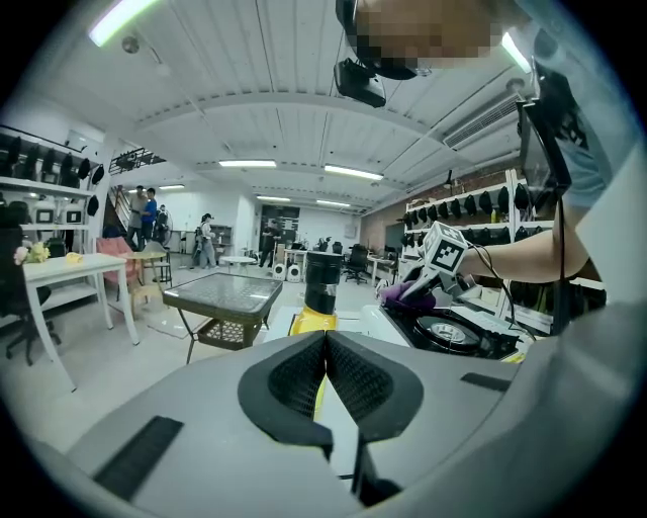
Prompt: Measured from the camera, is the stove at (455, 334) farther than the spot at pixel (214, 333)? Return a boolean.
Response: False

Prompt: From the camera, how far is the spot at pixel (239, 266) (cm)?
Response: 454 centimeters

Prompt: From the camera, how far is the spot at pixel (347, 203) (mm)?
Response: 4656 millimeters

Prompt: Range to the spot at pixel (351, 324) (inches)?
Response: 16 inches

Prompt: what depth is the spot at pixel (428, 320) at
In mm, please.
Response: 253 millimeters

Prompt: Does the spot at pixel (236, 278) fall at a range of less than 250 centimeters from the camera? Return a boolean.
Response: True

